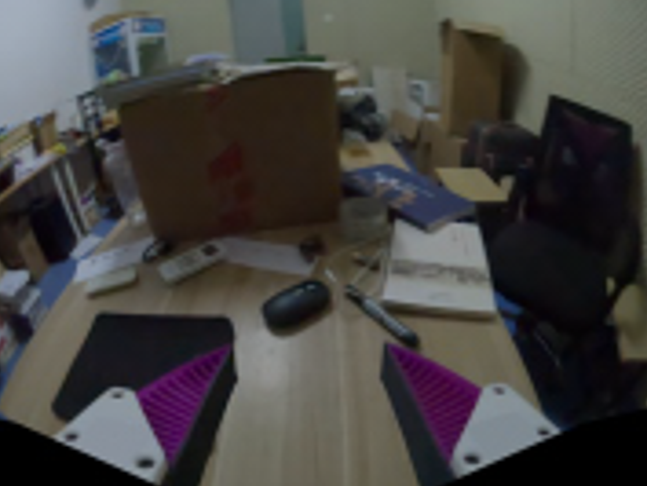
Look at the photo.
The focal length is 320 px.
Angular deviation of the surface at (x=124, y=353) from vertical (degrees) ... 87°
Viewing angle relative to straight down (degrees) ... 56°
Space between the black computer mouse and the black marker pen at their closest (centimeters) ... 2.9 cm
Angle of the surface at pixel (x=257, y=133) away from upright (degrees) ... 1°
